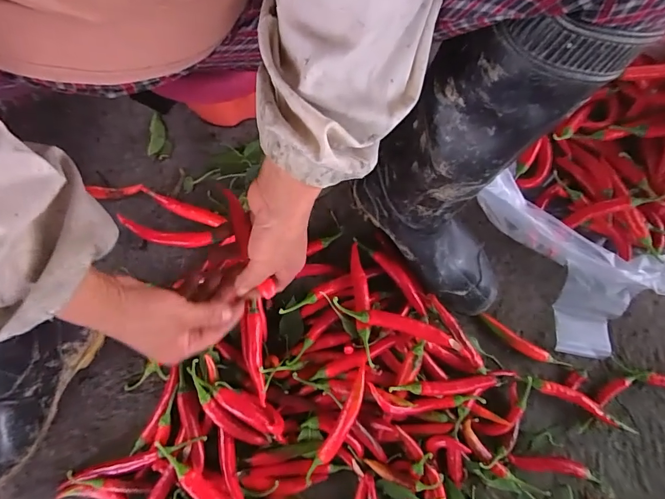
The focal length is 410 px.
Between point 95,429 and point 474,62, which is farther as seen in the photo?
point 95,429

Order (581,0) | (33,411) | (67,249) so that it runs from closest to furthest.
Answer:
(581,0) → (67,249) → (33,411)

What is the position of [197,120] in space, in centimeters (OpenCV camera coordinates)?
(-20.7, -19.8, 61.8)

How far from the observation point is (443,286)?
54.1cm

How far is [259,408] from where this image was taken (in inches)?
20.28

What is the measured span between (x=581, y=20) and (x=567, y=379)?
489 millimetres

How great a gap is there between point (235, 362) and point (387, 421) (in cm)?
21.6

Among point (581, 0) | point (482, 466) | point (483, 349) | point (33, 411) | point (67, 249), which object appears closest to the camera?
point (581, 0)

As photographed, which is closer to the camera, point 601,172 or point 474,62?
point 474,62

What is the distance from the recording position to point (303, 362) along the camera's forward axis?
543 mm

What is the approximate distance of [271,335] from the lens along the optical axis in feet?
1.827

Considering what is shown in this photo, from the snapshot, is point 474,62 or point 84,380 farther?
point 84,380

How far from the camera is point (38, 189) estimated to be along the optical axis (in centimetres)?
29.9

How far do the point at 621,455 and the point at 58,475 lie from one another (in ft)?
2.465

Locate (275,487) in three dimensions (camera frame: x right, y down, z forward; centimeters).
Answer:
(-7.1, 30.0, 51.0)

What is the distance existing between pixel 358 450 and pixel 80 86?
19.35 inches

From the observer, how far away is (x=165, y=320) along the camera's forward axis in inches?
14.51

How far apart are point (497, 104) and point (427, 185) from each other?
0.391ft

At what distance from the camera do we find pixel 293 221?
1.151ft

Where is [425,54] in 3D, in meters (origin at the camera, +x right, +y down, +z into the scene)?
(0.064, -0.136, 0.282)

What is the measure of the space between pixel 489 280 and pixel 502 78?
0.325m

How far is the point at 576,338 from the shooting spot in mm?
596

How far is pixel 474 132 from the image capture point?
0.360m
